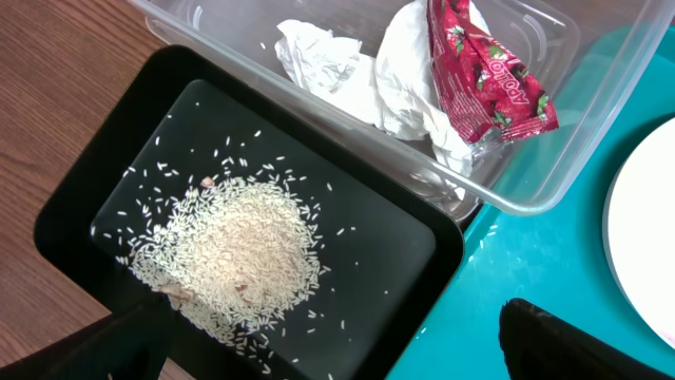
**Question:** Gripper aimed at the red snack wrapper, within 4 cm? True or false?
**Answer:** False.

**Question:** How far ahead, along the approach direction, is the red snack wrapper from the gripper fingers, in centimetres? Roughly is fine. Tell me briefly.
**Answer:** Something like 14 cm.

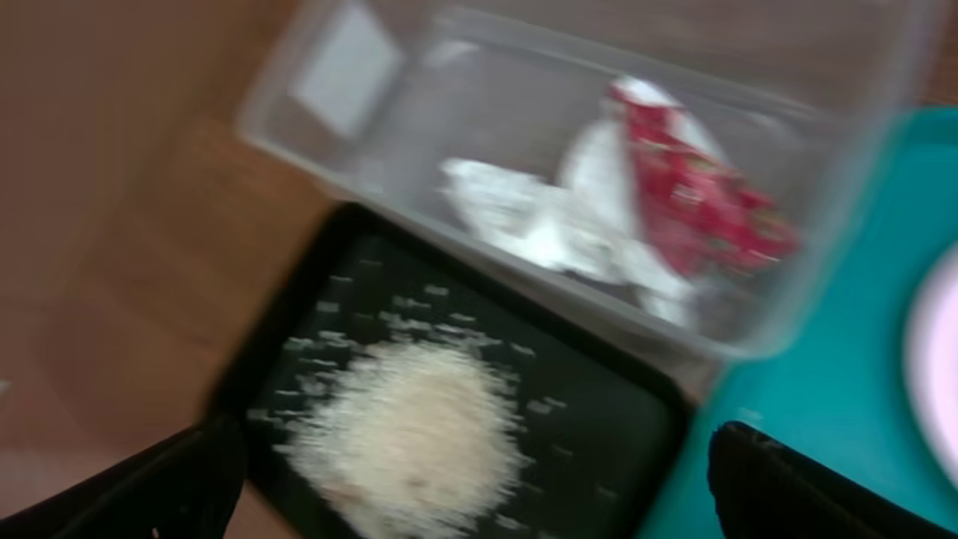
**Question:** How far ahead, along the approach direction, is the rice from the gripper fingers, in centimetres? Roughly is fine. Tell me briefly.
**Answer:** Something like 16 cm.

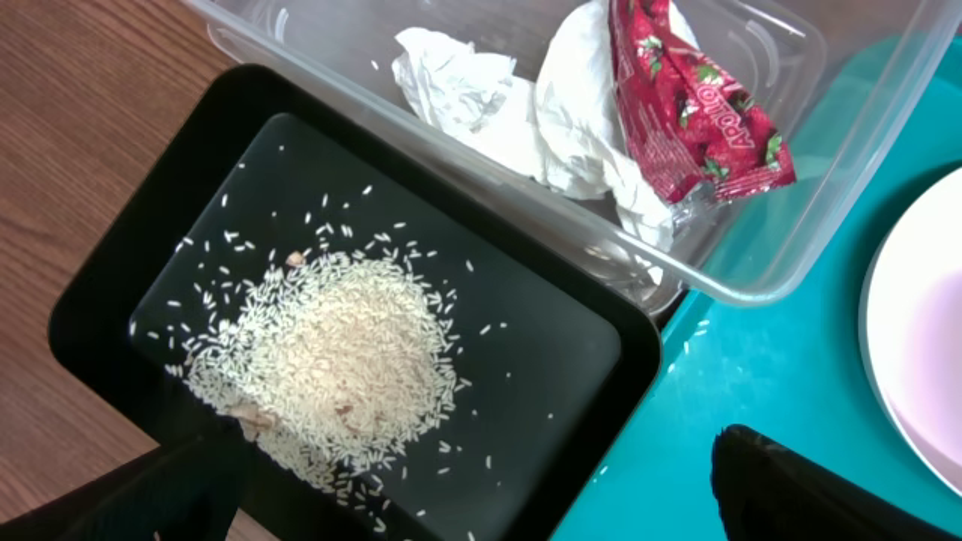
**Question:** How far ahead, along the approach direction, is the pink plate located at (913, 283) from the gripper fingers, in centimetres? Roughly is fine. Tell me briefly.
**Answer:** Something like 15 cm.

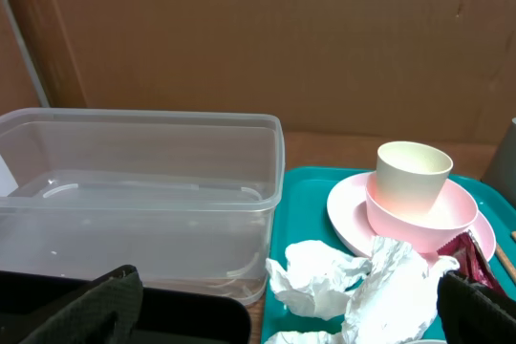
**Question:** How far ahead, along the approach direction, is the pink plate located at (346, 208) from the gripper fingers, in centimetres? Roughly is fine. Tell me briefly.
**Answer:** Something like 26 cm.

